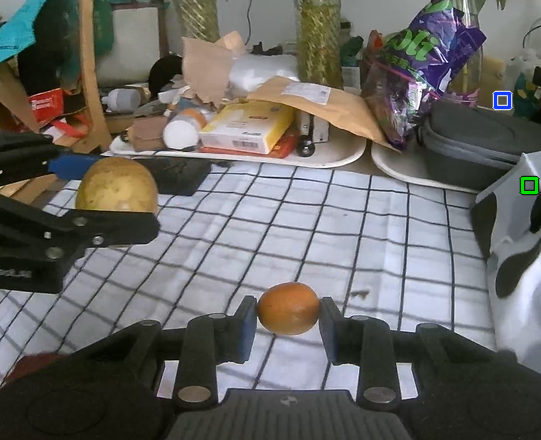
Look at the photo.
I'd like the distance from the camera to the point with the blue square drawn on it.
409 mm
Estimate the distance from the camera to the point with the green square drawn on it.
222 mm
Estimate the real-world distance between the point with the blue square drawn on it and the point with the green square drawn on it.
300 mm
